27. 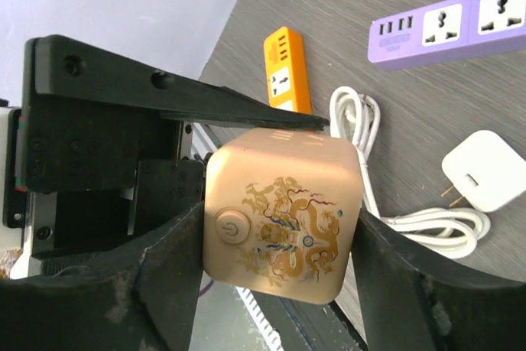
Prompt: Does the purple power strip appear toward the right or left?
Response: right

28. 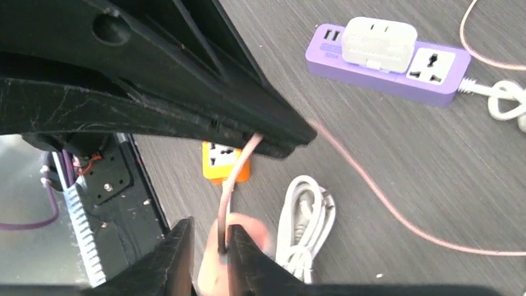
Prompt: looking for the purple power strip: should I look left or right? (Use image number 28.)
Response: right

